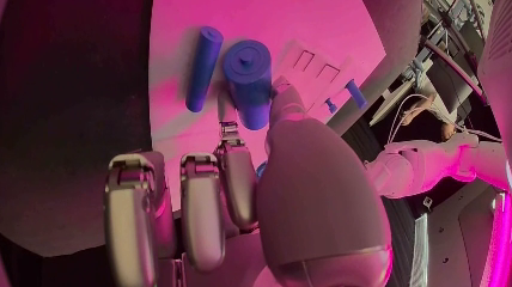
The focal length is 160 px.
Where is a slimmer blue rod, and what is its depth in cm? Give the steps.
Location: (202, 67)
Endpoints: (193, 112), (213, 28)
Apparent span = √((213 − 193)² + (112 − 28)²) = 86 px
Real span ≈ 5.1 cm
Distance = focal length × real span / apparent span = 160 × 5.1 / 86 = 9.5 cm
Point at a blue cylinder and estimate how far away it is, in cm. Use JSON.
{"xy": [249, 81], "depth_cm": 10.5}
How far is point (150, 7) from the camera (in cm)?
6.3
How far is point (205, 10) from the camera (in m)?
0.08
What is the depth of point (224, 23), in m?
0.09
